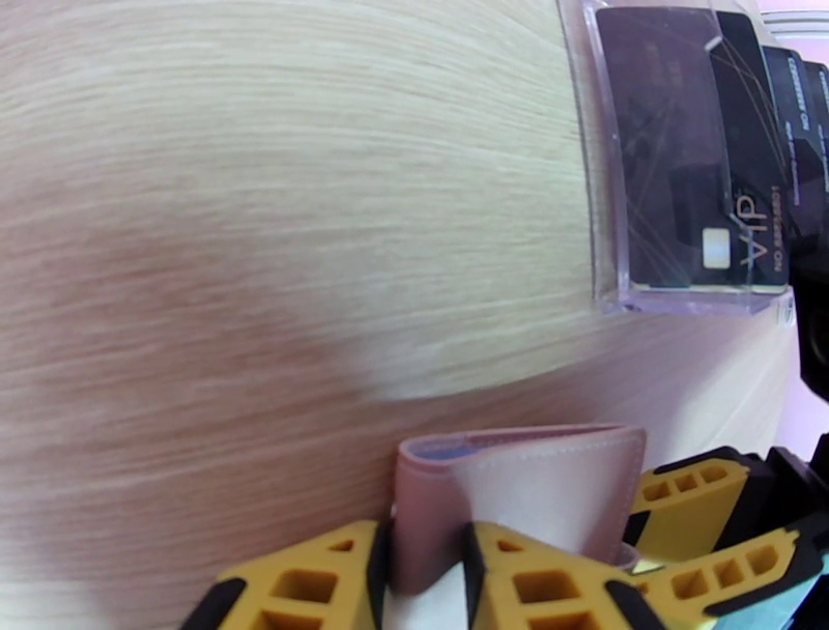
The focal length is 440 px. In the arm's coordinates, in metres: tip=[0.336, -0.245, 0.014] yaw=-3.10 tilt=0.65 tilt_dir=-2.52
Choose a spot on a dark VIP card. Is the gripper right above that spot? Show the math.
Dark VIP card: pixel (706, 169)
Going straight down, the gripper lands at: (427, 537)
Offset right in the picture ≈ 0.078 m
Offset up in the picture ≈ 0.092 m
Picture right, in the arm's axes = (cos(yaw), sin(yaw)) = (cos(-3.10), sin(-3.10)) = (-0.999, -0.042)
Picture up, in the arm's axes = (-sin(yaw), cos(yaw)) = (0.042, -0.999)
Move = offset right × picture right + offset up × picture up = 0.078 × (-0.999, -0.042) + 0.092 × (0.042, -0.999) = (-0.074, -0.095) m
Goal = tip + move = (0.336, -0.245) + (-0.074, -0.095) = (0.262, -0.340) m
Distance to move = √((-0.074)² + (-0.095)²) = 0.120 m
Lined up (within 0.02 m)? 0.120 ≥ 0.02, so no
